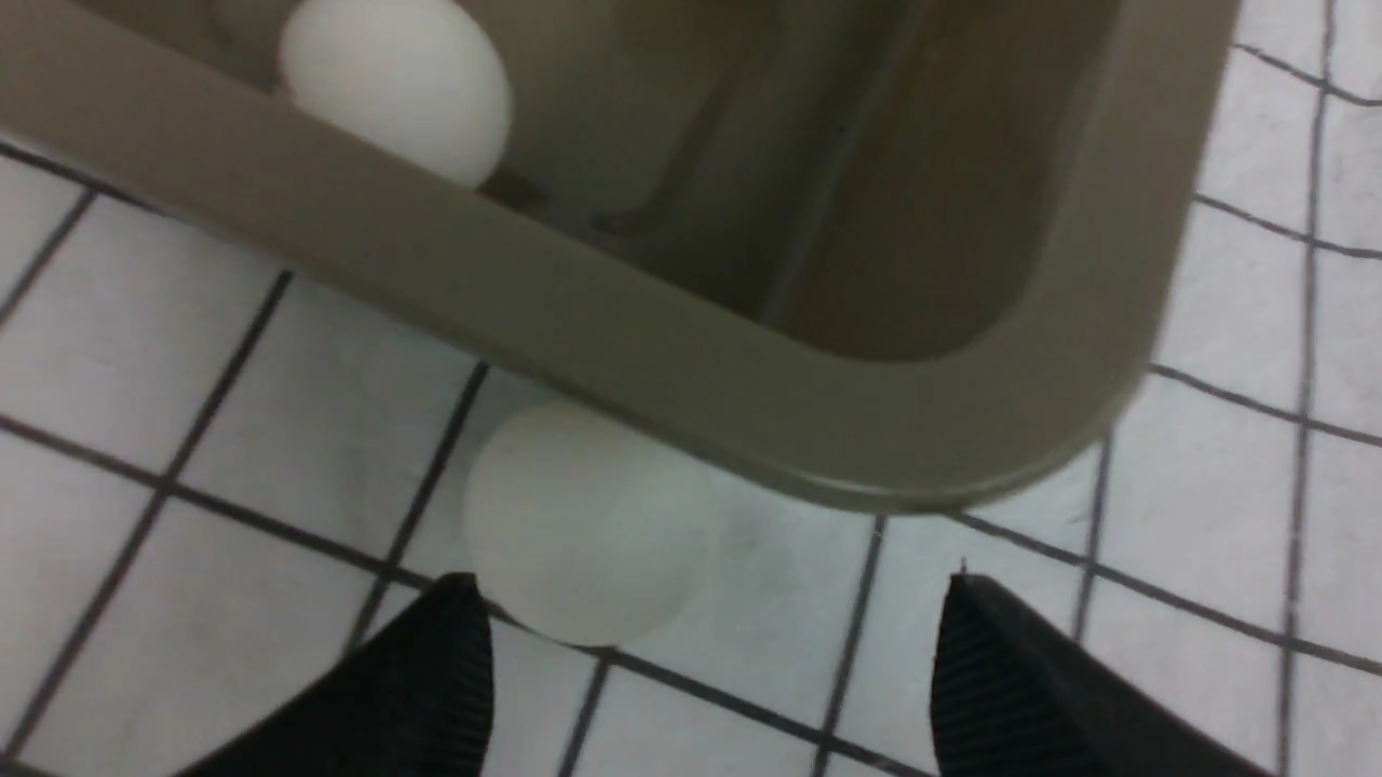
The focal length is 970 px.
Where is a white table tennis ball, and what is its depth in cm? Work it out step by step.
Position in the image: (592, 519)
Edges: (470, 477), (699, 583)
Size in the image = √((699 - 470)² + (583 - 477)²) = 252 px
Real size ≈ 4.5 cm
Distance from the camera = focal length · real size / size in the image = 970 · 4.5 / 252 = 17.3 cm
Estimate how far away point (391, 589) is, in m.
0.166
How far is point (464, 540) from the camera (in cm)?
17.1
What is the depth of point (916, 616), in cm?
17.8
